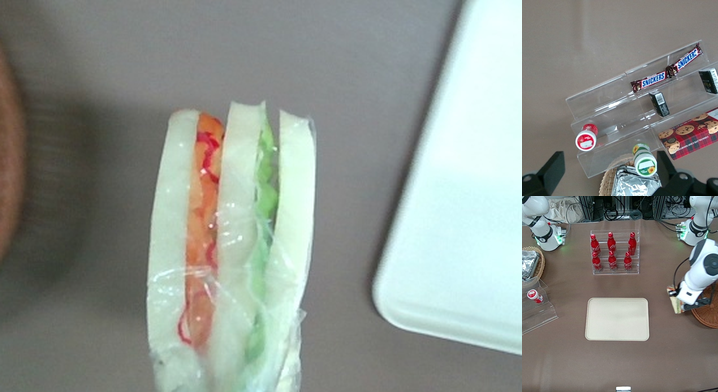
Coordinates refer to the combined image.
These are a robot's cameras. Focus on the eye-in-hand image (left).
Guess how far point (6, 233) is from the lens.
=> 0.313 meters
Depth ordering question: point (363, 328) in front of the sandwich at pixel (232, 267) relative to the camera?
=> no
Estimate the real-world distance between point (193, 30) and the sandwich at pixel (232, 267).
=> 0.247 meters
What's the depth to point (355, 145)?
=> 0.355 meters
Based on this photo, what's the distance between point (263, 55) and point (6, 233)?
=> 0.196 meters
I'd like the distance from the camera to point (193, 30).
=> 0.337 meters
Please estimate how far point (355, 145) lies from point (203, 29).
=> 0.130 meters
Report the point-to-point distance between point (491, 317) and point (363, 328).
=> 0.101 meters
